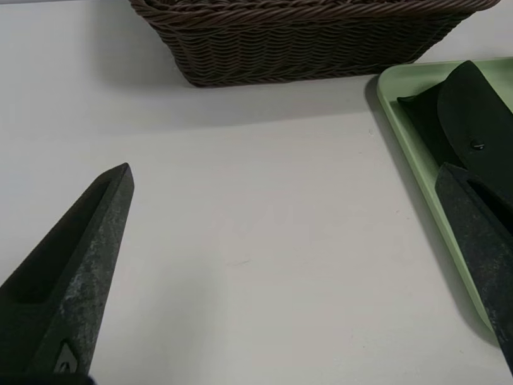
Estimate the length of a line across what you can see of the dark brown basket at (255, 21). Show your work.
Real size ≈ 24.6 cm
Edge pixels: (150, 24), (457, 24)
Size in pixels = 457 - 150 = 307 px
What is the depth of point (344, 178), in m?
0.33
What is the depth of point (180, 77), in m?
0.39
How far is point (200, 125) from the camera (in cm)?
35.2
